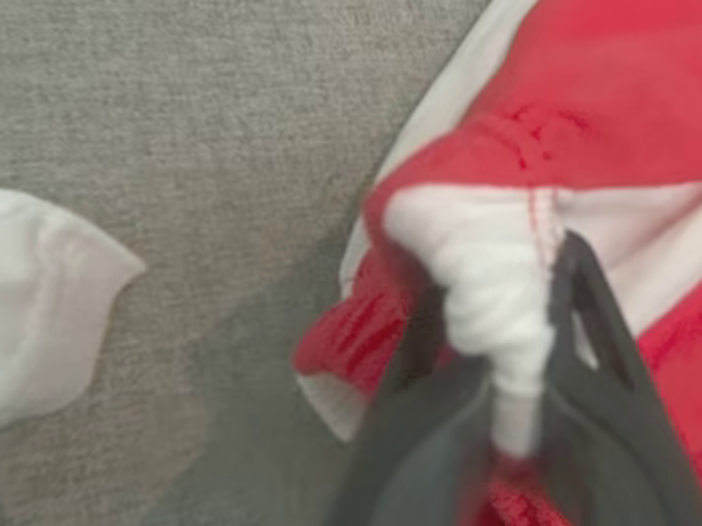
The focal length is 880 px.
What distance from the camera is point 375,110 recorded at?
15.9 centimetres

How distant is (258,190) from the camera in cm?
14.9

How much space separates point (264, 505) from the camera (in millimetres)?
140

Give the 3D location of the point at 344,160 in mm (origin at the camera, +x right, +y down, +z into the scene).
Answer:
(0, -18, 155)

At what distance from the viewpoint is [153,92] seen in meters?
0.15

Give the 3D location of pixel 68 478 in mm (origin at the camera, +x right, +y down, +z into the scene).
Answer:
(-39, 30, 131)

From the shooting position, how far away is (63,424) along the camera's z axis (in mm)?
132

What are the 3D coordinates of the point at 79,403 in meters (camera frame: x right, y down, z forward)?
(-0.038, 0.020, 0.133)

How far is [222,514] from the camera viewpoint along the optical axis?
0.14m

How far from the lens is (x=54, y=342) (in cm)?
11.8

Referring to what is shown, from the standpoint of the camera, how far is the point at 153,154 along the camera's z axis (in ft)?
0.47

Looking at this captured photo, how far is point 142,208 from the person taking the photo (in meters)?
0.14
